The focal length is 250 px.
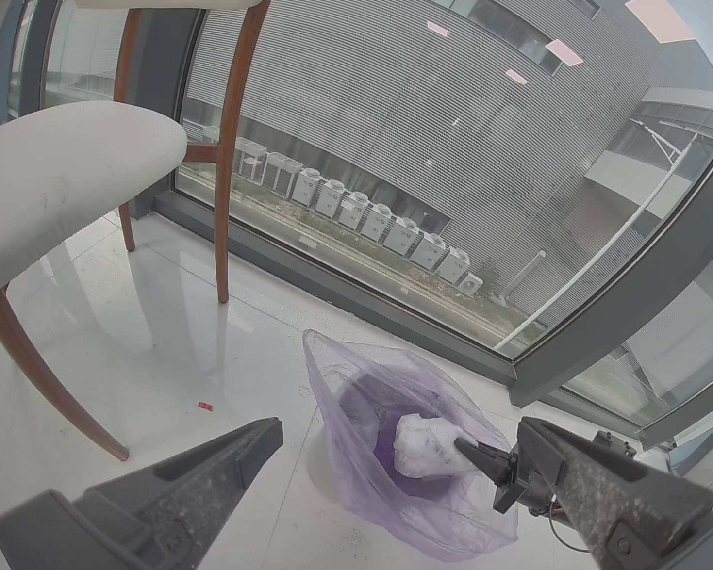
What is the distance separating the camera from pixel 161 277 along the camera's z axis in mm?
582

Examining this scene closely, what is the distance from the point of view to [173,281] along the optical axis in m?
0.591

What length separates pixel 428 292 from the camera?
2.416 ft

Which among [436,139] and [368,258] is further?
[368,258]

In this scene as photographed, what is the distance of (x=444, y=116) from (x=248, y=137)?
50.2cm

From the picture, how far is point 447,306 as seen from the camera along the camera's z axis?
0.744 metres

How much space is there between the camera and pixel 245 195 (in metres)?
0.713

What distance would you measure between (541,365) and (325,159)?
2.981 feet

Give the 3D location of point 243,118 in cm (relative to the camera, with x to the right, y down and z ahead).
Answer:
(-31.2, -44.5, 58.8)

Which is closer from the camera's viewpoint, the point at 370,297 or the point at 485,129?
the point at 485,129

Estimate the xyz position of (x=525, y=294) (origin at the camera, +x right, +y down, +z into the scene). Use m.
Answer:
(0.502, 0.024, 0.649)

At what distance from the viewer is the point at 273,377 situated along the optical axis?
53.3 cm

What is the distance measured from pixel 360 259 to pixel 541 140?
22.06 inches

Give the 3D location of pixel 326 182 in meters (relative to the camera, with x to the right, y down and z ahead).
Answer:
(-0.081, -0.265, 0.636)

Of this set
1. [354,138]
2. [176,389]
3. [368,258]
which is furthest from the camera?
[368,258]

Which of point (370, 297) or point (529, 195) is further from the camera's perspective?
point (370, 297)

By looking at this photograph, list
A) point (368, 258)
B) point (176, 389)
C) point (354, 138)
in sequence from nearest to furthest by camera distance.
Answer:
point (176, 389) → point (354, 138) → point (368, 258)

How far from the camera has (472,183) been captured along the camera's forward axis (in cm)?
53.8

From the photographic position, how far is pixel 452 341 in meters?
0.767

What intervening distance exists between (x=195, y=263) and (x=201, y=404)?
397 mm

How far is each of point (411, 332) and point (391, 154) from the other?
49.5 centimetres

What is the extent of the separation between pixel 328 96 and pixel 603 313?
948mm

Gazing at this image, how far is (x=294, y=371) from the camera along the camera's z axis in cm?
56.2
